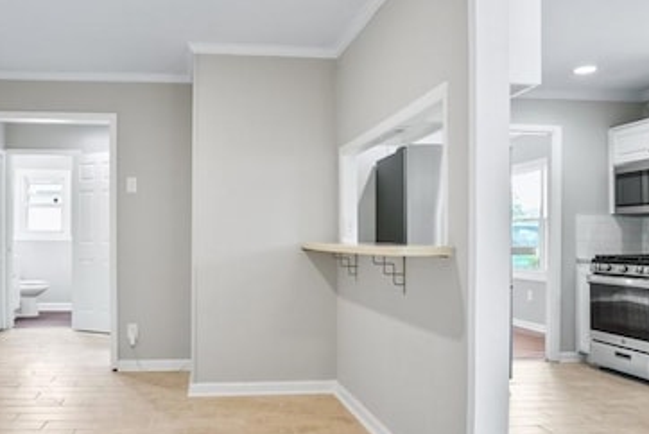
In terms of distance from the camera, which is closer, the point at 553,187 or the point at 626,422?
the point at 626,422

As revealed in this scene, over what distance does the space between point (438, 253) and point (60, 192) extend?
708 cm

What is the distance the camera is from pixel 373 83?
10.8 ft

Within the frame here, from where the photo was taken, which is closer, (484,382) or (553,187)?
(484,382)

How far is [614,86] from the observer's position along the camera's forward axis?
5.37 meters

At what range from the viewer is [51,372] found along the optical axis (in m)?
4.27

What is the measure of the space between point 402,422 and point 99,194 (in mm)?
4586

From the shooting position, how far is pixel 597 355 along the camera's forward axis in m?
5.07

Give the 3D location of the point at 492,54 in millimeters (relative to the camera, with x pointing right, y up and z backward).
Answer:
(587, 582, -2134)

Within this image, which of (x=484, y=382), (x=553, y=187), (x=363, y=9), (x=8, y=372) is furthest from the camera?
(x=553, y=187)

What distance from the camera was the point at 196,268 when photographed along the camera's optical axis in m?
3.83

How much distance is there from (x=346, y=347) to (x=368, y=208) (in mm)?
980

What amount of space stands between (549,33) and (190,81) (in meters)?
2.65

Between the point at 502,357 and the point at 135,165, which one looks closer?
the point at 502,357

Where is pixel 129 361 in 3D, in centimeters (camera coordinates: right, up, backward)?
(-160, -118, -443)

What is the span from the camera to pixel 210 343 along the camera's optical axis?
3834 millimetres

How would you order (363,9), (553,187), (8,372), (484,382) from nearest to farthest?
(484,382), (363,9), (8,372), (553,187)

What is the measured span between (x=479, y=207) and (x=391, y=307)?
3.39 ft

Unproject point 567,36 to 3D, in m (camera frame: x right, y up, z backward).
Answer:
(1.59, 1.20, -4.02)

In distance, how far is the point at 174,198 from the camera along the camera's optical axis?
4.56 meters

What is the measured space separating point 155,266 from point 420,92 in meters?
2.78

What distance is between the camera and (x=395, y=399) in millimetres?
2907

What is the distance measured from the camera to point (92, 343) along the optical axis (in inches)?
214
